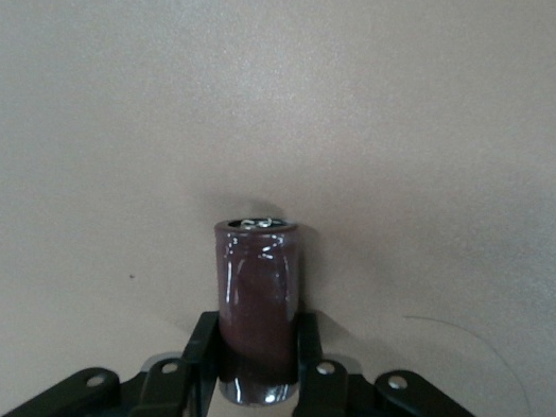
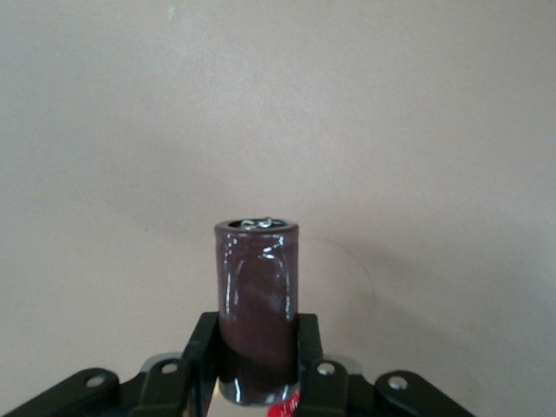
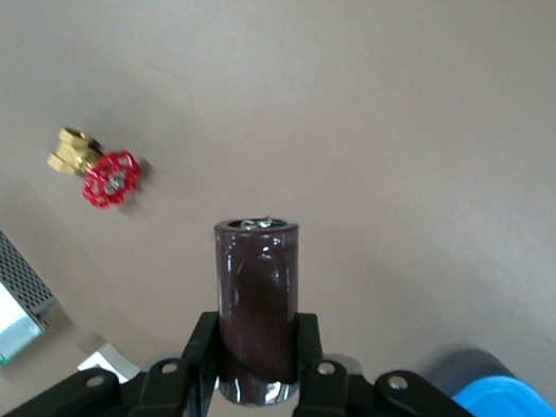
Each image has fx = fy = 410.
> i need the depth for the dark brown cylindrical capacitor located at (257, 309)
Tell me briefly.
Estimated at 142 mm.
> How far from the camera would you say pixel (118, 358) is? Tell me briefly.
It's 387 mm away.
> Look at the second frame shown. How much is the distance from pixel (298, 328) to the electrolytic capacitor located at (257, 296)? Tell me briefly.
Just about 20 mm.
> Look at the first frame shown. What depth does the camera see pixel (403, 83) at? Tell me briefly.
145 mm or so.
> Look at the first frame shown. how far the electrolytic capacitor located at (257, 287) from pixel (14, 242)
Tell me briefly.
Best guess: 119 mm.
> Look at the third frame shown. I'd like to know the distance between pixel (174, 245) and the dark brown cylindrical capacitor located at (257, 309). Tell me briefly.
About 245 mm.
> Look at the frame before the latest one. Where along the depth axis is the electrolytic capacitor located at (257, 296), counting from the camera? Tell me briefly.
It's roughly 142 mm from the lens.
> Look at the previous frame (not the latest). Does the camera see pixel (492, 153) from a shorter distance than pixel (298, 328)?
nope
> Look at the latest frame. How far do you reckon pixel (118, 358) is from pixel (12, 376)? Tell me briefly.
roughly 117 mm
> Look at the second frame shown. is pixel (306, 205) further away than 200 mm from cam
yep
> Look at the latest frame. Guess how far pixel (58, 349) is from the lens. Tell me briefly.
Depth: 400 mm.
